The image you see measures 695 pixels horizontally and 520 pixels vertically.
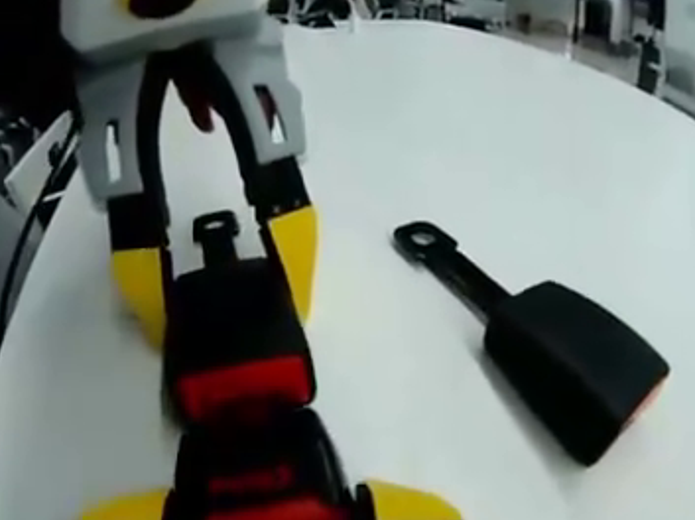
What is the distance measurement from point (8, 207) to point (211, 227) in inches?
6.72

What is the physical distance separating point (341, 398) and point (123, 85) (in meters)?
0.155

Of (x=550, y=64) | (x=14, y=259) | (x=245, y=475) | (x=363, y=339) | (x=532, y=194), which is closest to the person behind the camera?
(x=245, y=475)

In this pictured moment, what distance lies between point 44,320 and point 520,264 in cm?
26.3

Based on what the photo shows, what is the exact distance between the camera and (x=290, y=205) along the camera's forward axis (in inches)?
6.77

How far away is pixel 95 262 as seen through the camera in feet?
0.717

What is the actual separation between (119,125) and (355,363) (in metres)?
0.139

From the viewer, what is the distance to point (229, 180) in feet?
0.977

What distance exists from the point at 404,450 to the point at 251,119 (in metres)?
0.141

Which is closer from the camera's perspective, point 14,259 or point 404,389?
point 404,389

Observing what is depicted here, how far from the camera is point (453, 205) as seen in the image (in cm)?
26.6

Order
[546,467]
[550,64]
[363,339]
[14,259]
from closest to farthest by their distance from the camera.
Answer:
[546,467], [363,339], [14,259], [550,64]

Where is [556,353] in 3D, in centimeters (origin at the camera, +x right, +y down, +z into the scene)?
(7.8, 3.1, 13.6)

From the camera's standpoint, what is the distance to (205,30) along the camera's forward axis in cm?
13.5

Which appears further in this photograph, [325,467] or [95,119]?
[95,119]

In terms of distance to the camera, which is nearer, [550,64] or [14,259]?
[14,259]

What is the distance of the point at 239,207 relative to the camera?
264 millimetres

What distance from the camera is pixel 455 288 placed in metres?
0.202

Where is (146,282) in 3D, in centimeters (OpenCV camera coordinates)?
(-8.2, 0.8, 15.6)

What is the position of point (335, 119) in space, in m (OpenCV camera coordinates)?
(-0.007, -0.140, 0.400)

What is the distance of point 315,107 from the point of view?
0.435 metres

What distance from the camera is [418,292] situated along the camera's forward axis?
0.651 feet

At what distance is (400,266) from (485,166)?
15.8 centimetres
